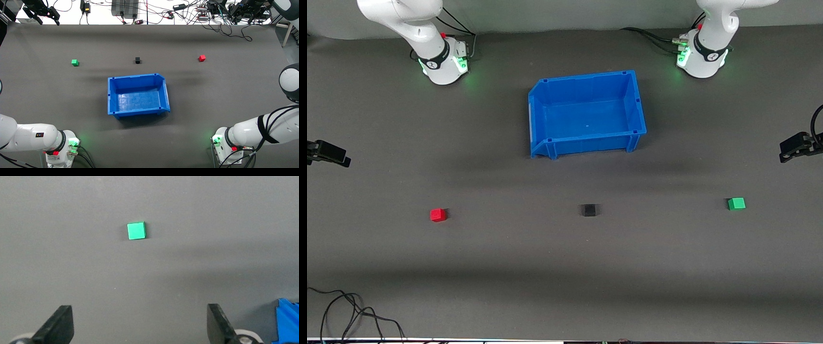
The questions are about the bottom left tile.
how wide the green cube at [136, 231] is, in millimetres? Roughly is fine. around 43 millimeters
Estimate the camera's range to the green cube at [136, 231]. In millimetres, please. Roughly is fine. around 531 millimeters
